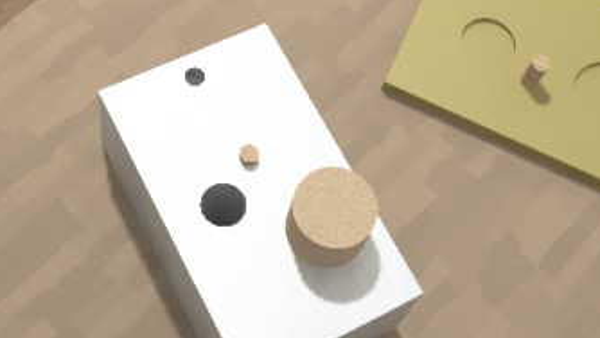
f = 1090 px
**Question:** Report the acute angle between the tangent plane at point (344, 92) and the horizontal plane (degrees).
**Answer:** 0°.

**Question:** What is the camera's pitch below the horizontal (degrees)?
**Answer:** 66°.

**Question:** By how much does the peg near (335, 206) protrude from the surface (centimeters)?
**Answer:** 3.5 cm.

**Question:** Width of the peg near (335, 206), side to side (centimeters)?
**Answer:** 4.7 cm.

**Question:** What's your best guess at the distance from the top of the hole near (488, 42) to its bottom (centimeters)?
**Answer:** 0.4 cm.

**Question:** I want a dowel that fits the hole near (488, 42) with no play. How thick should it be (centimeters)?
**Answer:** 3.9 cm.

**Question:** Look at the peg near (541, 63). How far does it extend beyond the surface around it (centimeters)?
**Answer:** 2.7 cm.

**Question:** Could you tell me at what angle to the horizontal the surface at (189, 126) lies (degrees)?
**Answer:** 0°.

